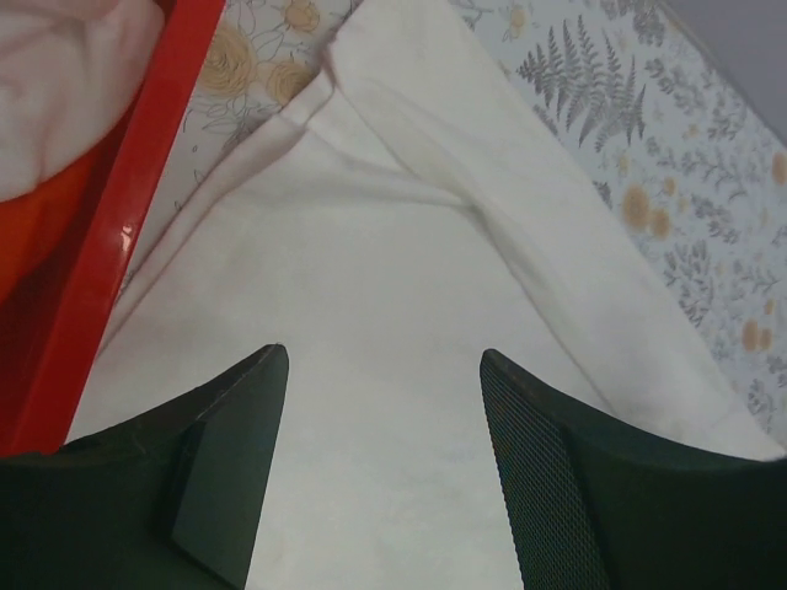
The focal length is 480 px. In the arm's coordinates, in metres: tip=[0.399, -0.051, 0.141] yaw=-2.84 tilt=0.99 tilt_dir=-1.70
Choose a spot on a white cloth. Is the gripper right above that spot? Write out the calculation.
White cloth: pixel (75, 55)
Going straight down, the gripper lands at: (255, 330)
Gap right in the picture ≈ -0.081 m
Gap up in the picture ≈ 0.108 m
Picture right, in the arm's axes = (cos(yaw), sin(yaw)) = (cos(-2.84), sin(-2.84)) = (-0.955, -0.297)
Picture up, in the arm's axes = (-sin(yaw), cos(yaw)) = (0.297, -0.955)
Move = gap right · picture right + gap up · picture up = -0.081 · (-0.955, -0.297) + 0.108 · (0.297, -0.955) = (0.109, -0.079) m
Goal = tip + move = (0.399, -0.051) + (0.109, -0.079) = (0.508, -0.130) m
Length of the move = √(0.109² + (-0.079)²) = 0.135 m
Lined up (within 0.02 m)? 0.135 ≥ 0.02, so no
